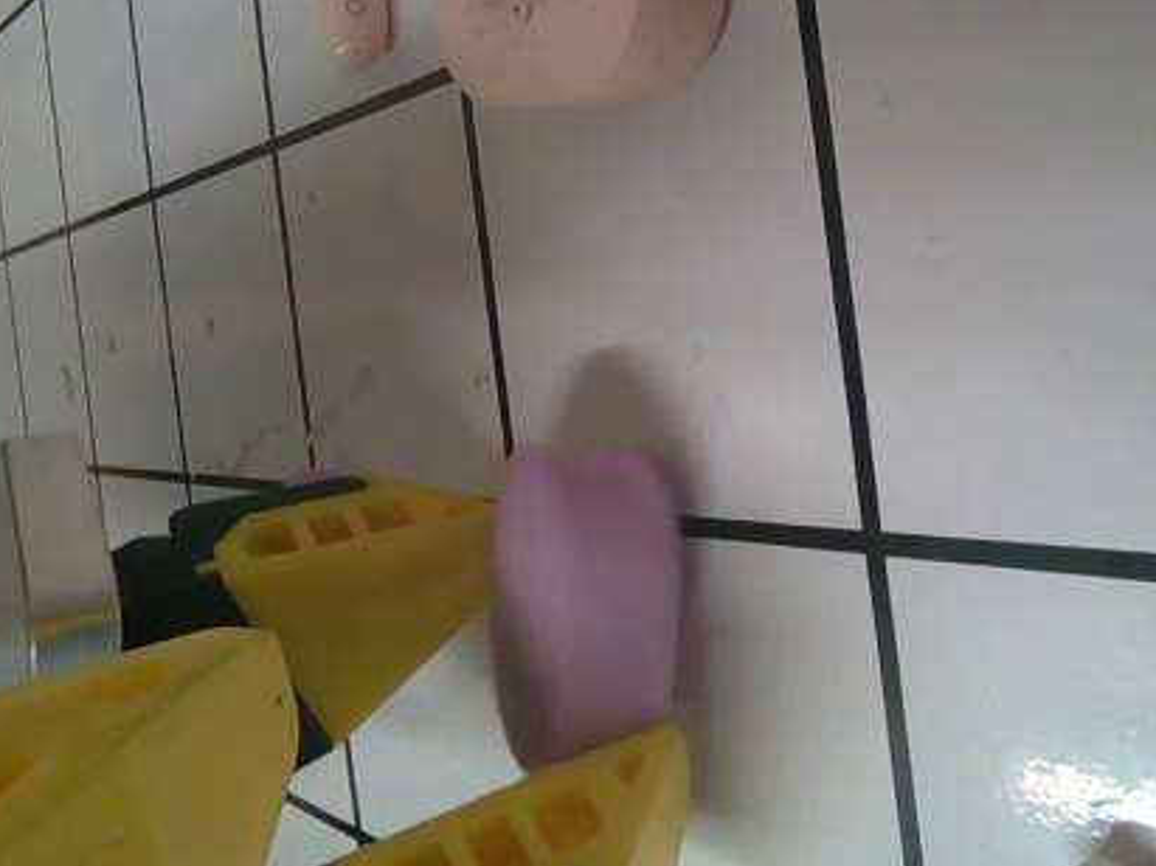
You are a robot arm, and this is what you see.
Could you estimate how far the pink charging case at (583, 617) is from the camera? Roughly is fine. 19 cm.
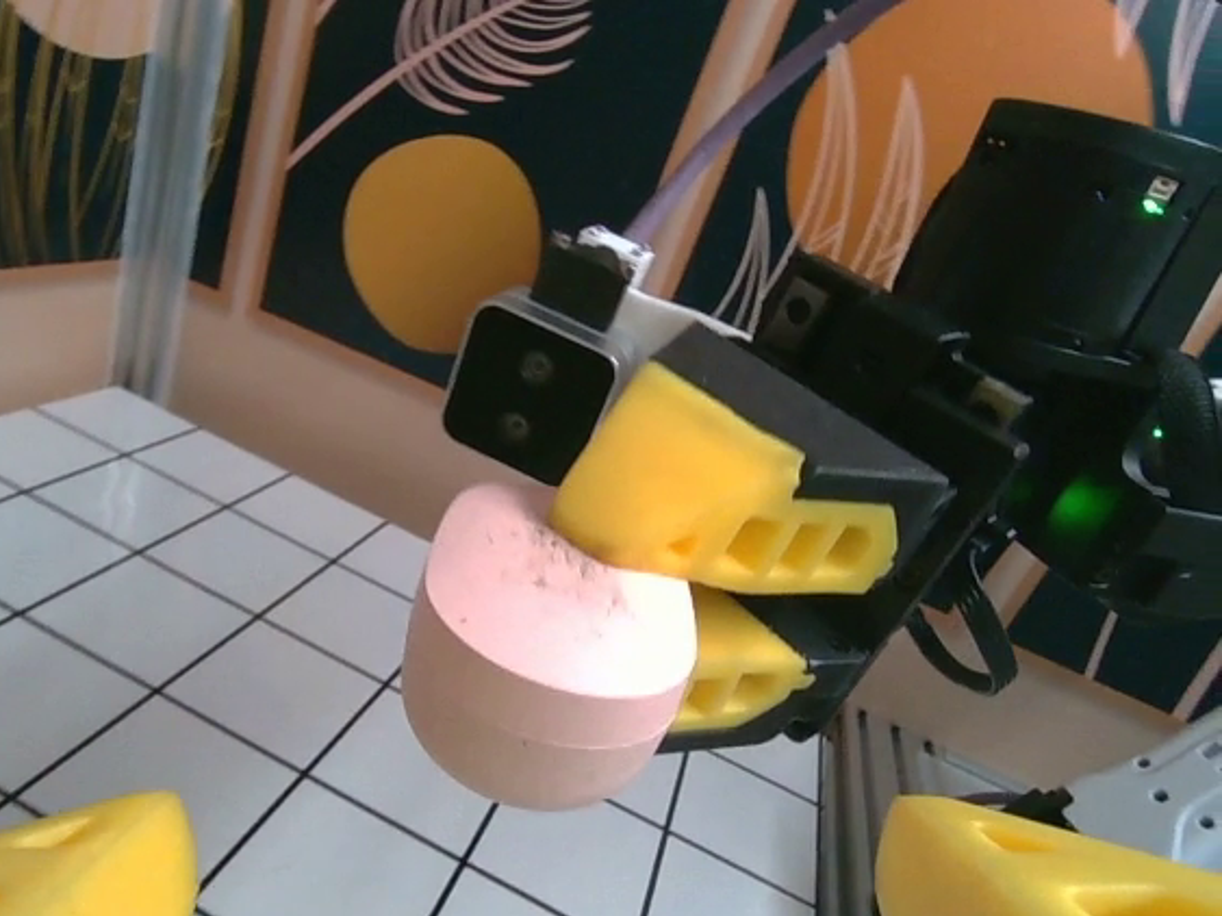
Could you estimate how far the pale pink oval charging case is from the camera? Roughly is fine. 11 cm.
